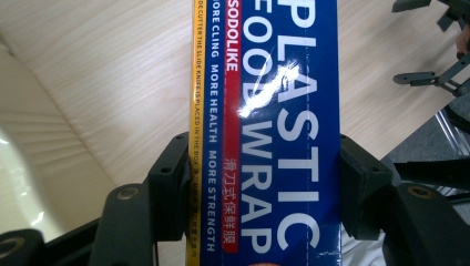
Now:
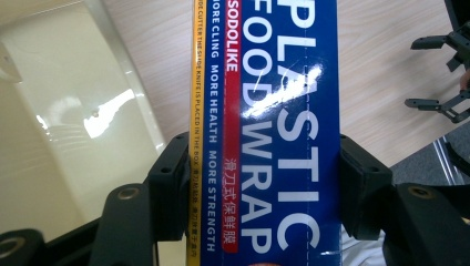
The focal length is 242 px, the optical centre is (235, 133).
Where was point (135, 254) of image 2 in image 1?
on the gripper
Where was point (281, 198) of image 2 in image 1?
moved
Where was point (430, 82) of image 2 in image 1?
[421, 48]
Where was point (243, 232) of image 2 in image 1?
moved
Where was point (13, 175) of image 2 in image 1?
out of view
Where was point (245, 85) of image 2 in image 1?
moved
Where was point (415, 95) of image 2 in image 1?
[404, 67]
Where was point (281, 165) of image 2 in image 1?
moved
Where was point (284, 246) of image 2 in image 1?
moved
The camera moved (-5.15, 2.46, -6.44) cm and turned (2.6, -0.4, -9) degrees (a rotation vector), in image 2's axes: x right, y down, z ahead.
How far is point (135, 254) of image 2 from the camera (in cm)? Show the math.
In image 1: it moves with the camera, so can't triangulate
Depth ~ 4.8 cm
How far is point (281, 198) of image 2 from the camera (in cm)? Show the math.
In image 1: it moved, so can't triangulate
Depth ~ 8.3 cm
